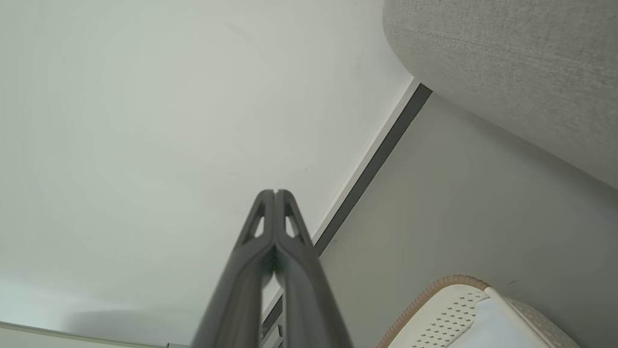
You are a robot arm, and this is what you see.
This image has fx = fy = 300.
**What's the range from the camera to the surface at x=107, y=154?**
65.7 centimeters

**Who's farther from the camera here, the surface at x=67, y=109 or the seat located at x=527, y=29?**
the surface at x=67, y=109

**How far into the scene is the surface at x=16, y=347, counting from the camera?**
66.8 centimeters

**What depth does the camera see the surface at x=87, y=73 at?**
56.3 centimeters

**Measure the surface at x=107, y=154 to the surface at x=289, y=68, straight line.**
47.3 centimeters

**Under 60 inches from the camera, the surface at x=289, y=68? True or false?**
true

